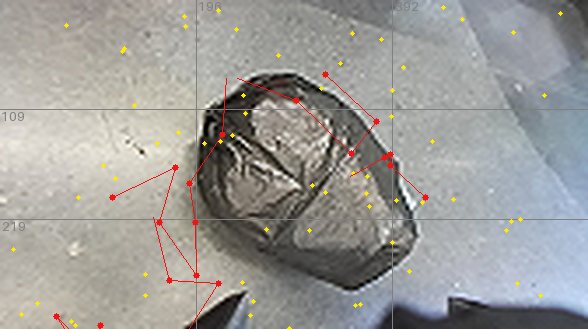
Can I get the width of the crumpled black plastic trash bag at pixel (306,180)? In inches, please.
Roughly 9.8 inches.
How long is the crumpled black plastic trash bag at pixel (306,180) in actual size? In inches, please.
Roughly 14.4 inches.
